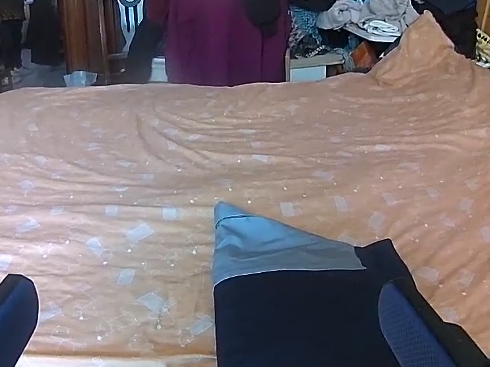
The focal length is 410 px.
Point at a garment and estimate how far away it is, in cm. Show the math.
Position in the image: (215, 47)
Edges: (166, 31), (287, 31)
Span in pixels = 287 - 166 = 121 px
Physical span ≈ 54.2 cm
Depth = focal length · physical span / span in pixels = 410 · 54.2 / 121 = 183.7 cm
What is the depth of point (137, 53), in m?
1.828
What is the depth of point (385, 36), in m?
1.492
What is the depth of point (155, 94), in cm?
130.3
